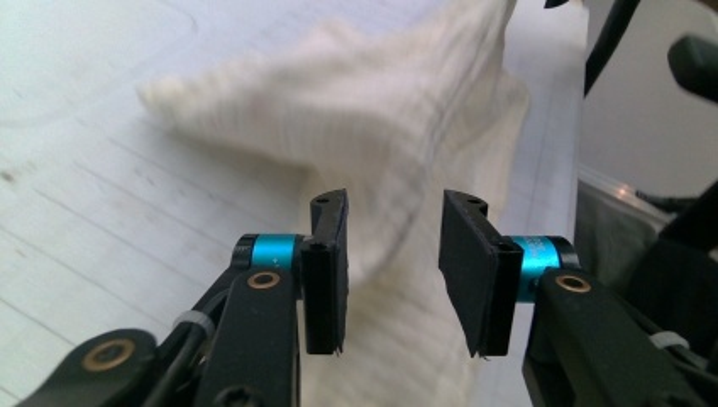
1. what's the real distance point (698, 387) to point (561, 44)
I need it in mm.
approx. 380 mm
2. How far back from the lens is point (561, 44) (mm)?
approx. 354 mm
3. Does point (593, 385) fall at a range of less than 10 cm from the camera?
yes
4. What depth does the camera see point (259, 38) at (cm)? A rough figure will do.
approx. 27 cm
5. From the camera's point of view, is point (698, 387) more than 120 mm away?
no
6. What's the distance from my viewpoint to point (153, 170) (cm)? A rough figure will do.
approx. 18 cm
